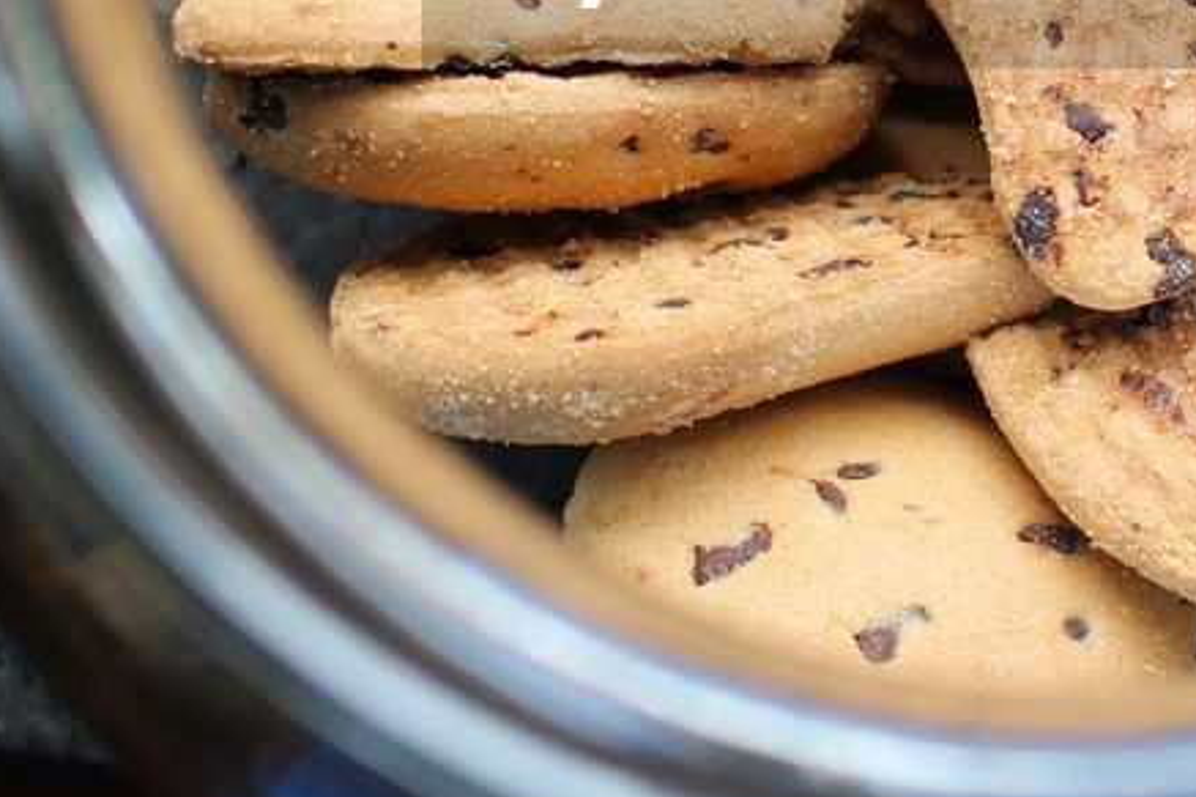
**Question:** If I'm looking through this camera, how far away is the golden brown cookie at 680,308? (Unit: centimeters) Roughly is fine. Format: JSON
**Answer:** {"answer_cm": 35}

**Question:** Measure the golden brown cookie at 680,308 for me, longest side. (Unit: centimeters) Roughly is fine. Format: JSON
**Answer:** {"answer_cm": 6}

